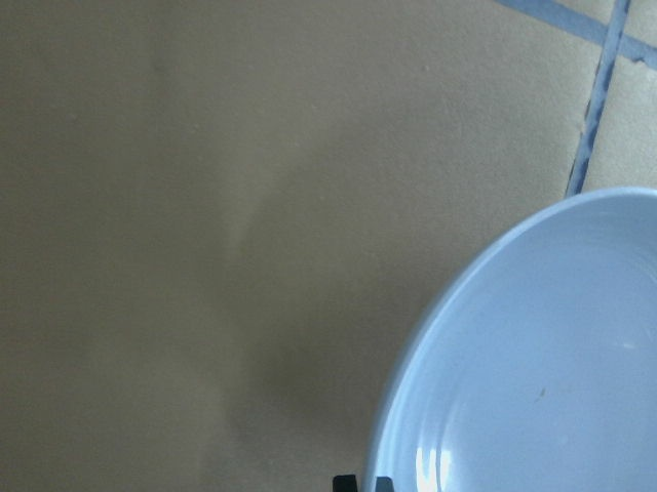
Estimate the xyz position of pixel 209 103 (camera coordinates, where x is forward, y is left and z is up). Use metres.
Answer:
(0.166, 0.041, 0.051)

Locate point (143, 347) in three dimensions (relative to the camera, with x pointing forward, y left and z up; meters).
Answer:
(0.172, 0.067, -0.036)

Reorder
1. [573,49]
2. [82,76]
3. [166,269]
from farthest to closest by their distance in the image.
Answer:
[573,49] → [166,269] → [82,76]

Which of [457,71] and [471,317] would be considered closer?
[471,317]

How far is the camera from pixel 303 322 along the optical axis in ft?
0.64

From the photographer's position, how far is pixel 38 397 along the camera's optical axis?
162mm

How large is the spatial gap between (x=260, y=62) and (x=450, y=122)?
0.08m

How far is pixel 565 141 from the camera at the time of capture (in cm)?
22.9

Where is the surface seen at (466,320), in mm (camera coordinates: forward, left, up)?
(176, -51, -26)

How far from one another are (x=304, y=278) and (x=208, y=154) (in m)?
0.06

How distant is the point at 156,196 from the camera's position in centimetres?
16.5

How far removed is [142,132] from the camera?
159mm

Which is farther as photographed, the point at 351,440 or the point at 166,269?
the point at 351,440

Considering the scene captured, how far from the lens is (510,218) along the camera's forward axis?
22.5 cm

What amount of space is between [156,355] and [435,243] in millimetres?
123

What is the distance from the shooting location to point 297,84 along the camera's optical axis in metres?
0.18

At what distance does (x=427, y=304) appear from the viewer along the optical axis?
0.703ft

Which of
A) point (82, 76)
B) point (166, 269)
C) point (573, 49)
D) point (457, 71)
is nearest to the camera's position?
point (82, 76)

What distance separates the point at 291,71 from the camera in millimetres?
174

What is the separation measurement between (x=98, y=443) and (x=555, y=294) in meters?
0.18

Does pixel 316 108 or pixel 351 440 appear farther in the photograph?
pixel 351 440

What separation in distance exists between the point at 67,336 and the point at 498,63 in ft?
0.66

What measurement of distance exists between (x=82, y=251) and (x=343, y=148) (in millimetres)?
101
